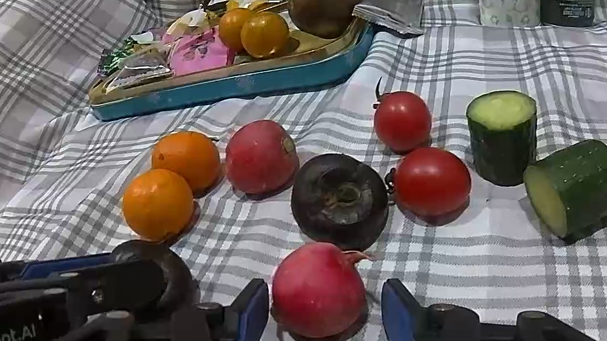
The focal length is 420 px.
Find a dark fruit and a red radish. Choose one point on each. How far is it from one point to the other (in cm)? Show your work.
Dark fruit: at (339, 197), depth: about 19.0 cm
Red radish: at (318, 288), depth: about 13.1 cm
Offset across the image: about 2.9 cm
Depth offset = 19.0 - 13.1 = 5.9 cm
Distance = sqrt(offset across the image^2 + depth offset^2) = sqrt(2.9^2 + 5.9^2) = 6.6 cm
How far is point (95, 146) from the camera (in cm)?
36.2
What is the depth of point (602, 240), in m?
0.159
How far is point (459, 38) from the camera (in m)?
0.337
